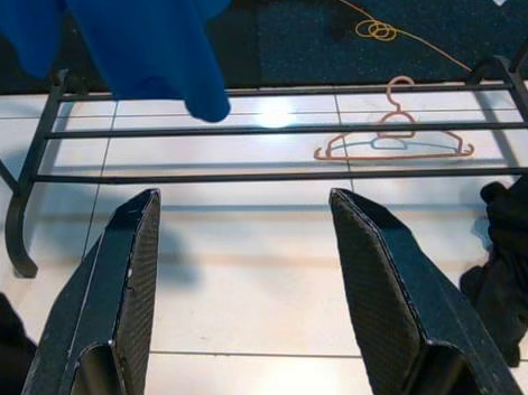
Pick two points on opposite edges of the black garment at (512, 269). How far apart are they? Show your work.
True size ≈ 30.6 cm
Endpoints: (512, 186), (512, 365)
Size in the image = 365 - 186 = 179 px
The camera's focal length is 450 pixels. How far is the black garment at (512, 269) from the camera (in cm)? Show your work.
Depth = focal length * true size / size in the image = 450 * 30.6 / 179 = 76.9 cm
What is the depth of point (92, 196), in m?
0.981
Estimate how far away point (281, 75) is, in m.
1.168
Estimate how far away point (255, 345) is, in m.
0.795
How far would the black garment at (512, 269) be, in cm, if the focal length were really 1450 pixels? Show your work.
Depth = focal length * true size / size in the image = 1450 * 30.6 / 179 = 247.9 cm
